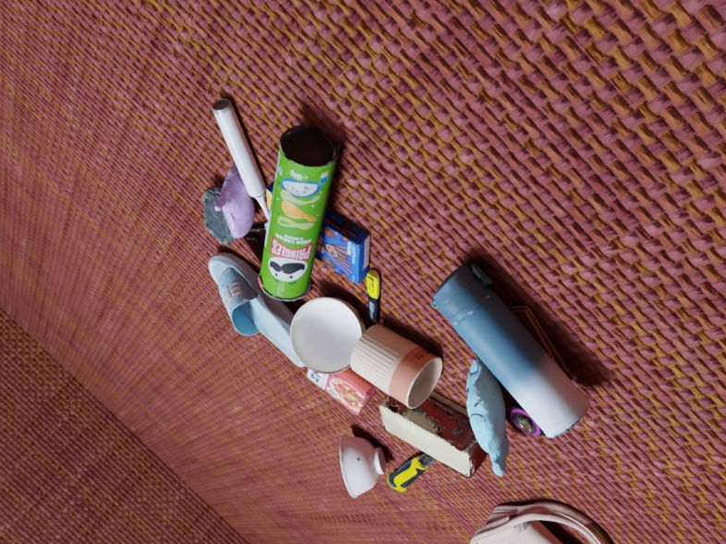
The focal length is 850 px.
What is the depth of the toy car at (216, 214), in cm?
126.6
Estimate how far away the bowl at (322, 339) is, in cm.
125.9
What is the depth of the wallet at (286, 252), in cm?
128.3
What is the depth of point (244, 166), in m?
1.124
